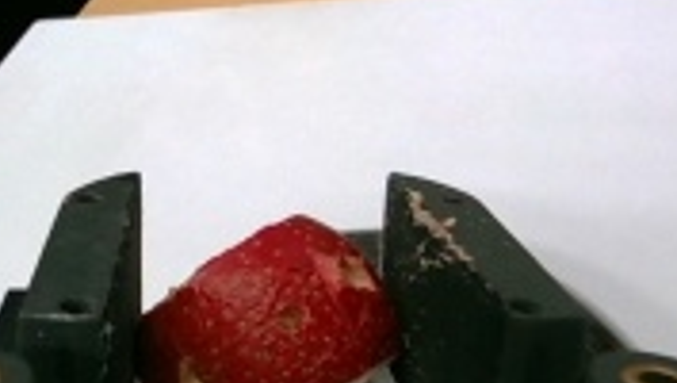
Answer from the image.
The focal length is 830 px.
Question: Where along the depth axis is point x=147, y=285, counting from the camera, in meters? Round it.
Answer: Point x=147, y=285 sits about 0.35 m away.

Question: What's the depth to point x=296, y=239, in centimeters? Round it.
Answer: I'd say 10 cm.

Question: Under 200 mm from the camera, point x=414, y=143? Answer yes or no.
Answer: no

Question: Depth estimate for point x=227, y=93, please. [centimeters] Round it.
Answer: The depth is 41 cm.

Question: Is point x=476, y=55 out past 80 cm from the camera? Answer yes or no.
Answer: no

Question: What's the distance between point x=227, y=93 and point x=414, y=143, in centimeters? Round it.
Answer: approx 12 cm

